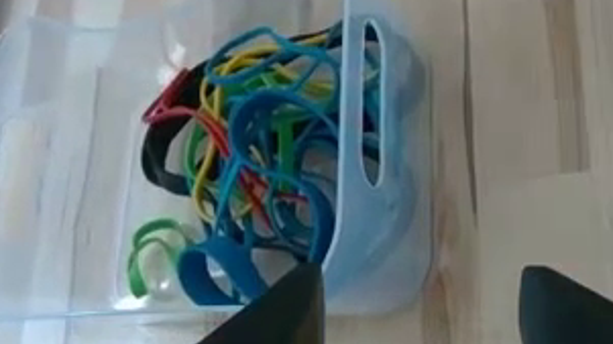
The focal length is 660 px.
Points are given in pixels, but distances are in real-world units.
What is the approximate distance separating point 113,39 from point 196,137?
0.147 metres

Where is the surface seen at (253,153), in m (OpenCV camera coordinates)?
(-0.021, -0.007, 0.266)

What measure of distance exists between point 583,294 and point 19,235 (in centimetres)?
37.8

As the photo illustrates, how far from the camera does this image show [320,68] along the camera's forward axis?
0.881 feet

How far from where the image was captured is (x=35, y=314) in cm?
37.5

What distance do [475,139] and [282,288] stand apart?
0.178 meters

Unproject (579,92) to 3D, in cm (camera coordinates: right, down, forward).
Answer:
(10.2, -3.0, 23.8)

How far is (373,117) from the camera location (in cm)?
23.3

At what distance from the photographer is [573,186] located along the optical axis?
0.753 ft

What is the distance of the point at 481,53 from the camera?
0.266 m

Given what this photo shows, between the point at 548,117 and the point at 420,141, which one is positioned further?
the point at 420,141

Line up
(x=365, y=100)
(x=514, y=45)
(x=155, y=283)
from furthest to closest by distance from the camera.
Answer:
(x=155, y=283) → (x=514, y=45) → (x=365, y=100)

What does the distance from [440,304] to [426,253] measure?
2.0 cm

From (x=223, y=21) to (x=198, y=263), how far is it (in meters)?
0.144

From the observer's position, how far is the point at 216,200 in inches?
11.35

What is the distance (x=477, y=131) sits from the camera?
0.844 ft

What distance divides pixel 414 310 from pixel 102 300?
0.576 ft

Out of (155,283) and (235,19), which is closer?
(155,283)

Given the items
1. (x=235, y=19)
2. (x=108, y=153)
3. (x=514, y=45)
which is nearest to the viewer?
(x=514, y=45)

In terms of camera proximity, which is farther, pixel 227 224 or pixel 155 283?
pixel 155 283

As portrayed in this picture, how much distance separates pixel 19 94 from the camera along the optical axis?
0.448m

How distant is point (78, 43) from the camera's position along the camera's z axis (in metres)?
0.428

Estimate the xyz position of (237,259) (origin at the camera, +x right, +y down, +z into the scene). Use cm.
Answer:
(-2.7, 3.5, 26.7)
